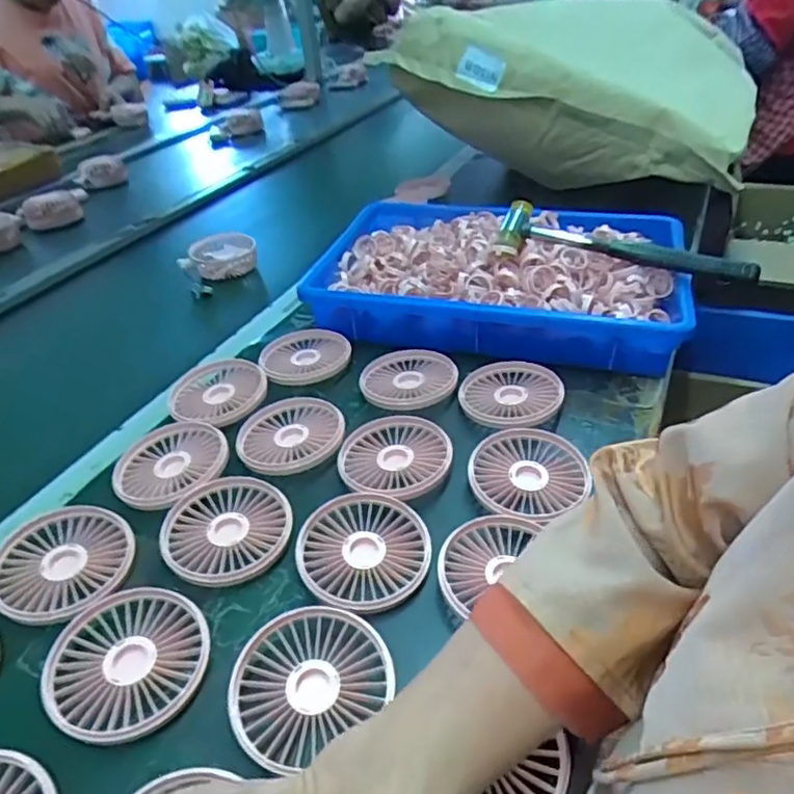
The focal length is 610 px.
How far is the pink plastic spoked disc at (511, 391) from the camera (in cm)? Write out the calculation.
Edge pixels: (457, 395), (565, 395)
Actual size ≈ 9.4 cm
Size in the image = 565 − 457 = 108 px
Depth = focal length × actual size / size in the image = 610 × 9.4 / 108 = 53.1 cm
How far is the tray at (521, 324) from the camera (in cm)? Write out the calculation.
Edge pixels: (298, 284), (696, 312)
Actual size ≈ 42.9 cm
Size in the image = √((696 − 298)² + (312 − 284)²) = 399 px
Depth = focal length × actual size / size in the image = 610 × 42.9 / 399 = 65.6 cm
